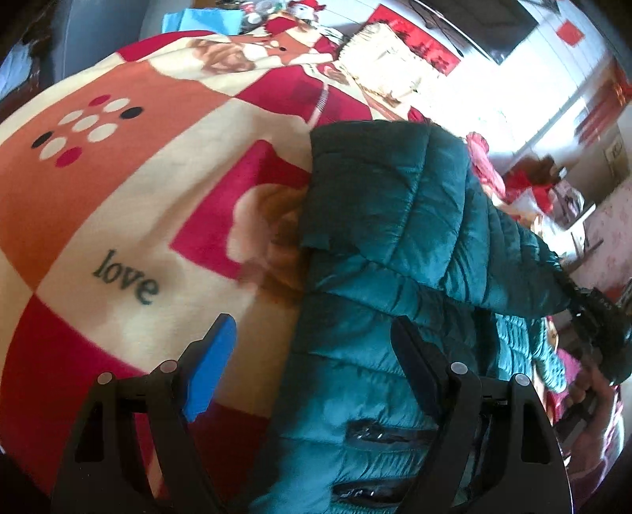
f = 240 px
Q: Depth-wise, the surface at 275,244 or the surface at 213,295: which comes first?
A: surface at 213,295
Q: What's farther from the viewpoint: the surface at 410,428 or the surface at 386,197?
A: surface at 386,197
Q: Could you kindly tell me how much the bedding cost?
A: Sorry, I can't tell from the photo.
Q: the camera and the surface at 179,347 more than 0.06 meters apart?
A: yes
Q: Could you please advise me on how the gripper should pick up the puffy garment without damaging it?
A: Grip a thick fold of the fabric gently, keeping clear of the zippers, and lift slowly so that it doesn't snag or tear.
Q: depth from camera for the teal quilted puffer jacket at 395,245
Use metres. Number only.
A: 0.175
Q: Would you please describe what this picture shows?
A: A teal quilted jacket lies on a bed with a colorful patterned blanket in a cluttered room, with black gripper jaws in the foreground and a hand holding a black device at the right.
